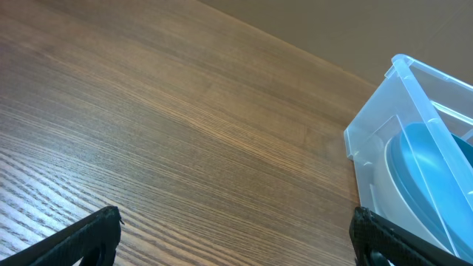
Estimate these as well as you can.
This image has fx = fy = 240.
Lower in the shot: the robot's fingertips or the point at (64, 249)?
The point at (64, 249).
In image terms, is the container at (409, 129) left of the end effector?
Nope.
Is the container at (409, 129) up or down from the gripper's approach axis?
Down.
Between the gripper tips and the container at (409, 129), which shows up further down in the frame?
The gripper tips.
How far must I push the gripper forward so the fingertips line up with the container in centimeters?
Roughly 16.5 centimetres.
